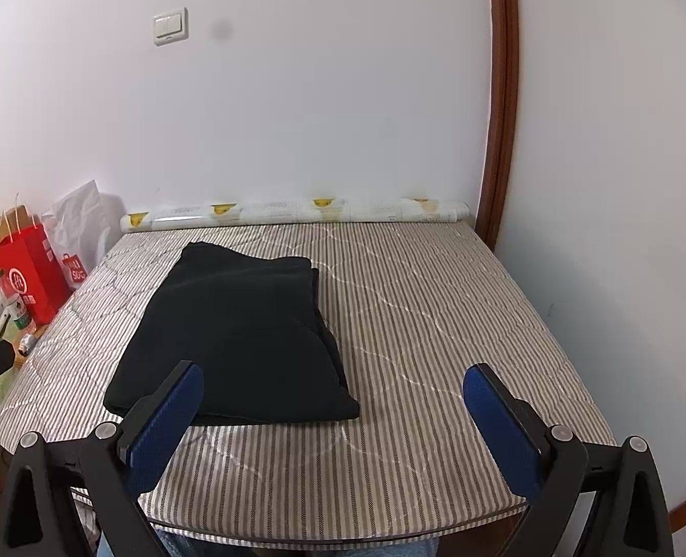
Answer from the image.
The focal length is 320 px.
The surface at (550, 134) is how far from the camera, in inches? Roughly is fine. 21 inches
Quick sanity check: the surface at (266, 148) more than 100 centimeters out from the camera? nope
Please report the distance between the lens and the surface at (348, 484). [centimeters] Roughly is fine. 26 centimeters
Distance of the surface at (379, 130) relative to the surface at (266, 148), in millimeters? 275 millimeters
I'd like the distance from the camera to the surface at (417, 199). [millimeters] 799 millimeters
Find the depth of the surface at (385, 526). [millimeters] 228 millimeters
